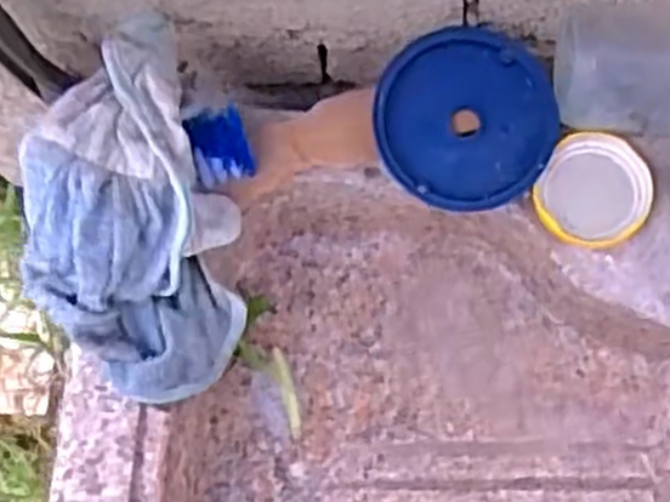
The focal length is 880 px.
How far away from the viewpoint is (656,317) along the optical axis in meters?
0.42

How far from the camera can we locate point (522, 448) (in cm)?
48.4

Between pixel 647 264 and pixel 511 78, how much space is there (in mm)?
116

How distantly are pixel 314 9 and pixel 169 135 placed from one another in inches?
4.33

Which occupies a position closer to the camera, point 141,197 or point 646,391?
point 141,197

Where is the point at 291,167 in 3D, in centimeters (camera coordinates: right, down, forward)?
(-2.1, -4.1, 44.9)

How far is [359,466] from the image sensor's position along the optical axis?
0.49m

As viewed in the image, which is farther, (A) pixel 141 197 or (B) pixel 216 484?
(B) pixel 216 484

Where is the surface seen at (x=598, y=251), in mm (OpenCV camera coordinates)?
(131, 0, 427)

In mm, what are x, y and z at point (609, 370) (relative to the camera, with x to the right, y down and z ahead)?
(159, 69, 492)

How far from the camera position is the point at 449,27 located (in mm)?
466

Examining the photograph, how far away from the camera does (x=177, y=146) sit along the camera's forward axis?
1.365 ft

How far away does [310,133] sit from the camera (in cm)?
45.4

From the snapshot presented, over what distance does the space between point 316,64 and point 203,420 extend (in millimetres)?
212

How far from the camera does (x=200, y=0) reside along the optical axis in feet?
1.55

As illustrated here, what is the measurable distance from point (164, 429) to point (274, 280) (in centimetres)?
12.0

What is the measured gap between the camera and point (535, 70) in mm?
437

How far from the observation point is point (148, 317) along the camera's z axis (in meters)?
0.43

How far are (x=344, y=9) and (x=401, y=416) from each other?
0.731ft

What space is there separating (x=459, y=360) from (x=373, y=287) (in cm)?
6.6
